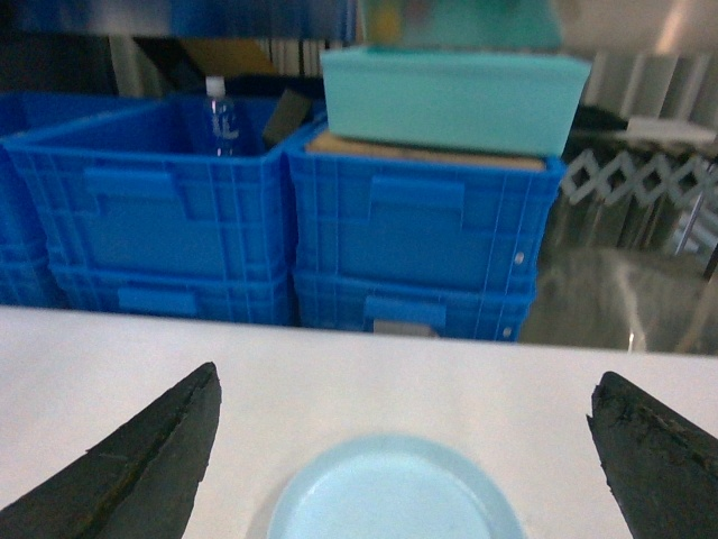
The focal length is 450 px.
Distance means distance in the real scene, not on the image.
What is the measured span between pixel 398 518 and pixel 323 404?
0.142 meters

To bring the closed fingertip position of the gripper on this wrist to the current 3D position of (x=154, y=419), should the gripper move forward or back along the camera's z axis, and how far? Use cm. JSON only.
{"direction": "back", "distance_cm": 2.2}

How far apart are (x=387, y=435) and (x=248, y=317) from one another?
0.266 m

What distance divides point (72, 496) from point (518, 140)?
1.859 ft

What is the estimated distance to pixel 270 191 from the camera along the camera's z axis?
1.700 feet

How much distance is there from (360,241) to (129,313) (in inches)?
12.98

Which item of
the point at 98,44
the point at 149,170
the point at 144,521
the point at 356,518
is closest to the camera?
the point at 144,521

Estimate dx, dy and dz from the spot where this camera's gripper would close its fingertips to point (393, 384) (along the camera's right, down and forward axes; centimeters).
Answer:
(2.2, 9.1, 38.8)

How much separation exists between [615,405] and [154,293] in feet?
1.890

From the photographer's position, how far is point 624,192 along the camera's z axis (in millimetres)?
1380

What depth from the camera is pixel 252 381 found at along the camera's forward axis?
485 mm

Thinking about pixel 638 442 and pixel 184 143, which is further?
pixel 184 143

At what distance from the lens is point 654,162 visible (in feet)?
4.485

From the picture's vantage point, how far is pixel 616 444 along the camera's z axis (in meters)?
0.092

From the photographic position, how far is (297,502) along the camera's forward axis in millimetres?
361

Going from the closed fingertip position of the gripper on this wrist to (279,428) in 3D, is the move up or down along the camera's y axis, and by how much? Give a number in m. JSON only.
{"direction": "down", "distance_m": 0.120}

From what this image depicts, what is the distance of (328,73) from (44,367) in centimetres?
47.2

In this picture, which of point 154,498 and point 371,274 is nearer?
point 154,498

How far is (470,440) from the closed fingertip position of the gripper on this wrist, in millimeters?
359

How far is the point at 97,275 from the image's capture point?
0.579 metres

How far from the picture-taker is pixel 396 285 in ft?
1.881

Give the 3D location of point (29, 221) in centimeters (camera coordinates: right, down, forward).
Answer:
(-42.7, -7.4, 57.3)

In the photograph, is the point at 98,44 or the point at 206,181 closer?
the point at 206,181

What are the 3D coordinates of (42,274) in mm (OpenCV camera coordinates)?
(-430, -7, 599)

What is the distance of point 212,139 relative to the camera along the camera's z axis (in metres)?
0.799

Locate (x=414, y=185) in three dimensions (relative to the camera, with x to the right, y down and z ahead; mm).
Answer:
(55, -104, 498)

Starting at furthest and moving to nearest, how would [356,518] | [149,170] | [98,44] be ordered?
[98,44]
[149,170]
[356,518]
